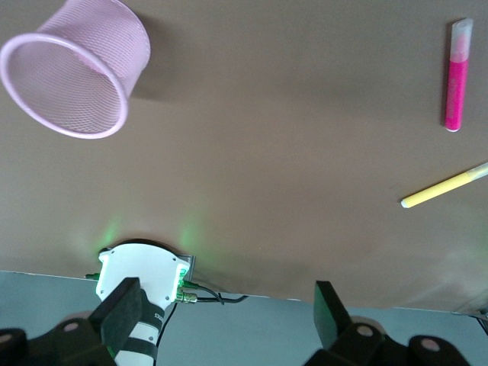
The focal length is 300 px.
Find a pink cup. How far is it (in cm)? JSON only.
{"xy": [77, 69], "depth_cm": 29.4}
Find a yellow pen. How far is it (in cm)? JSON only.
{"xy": [446, 187], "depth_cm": 42.9}
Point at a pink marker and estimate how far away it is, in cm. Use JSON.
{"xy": [457, 75], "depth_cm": 29.7}
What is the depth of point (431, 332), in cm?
86.8
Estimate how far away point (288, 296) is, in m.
0.811
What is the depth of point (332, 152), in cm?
39.5
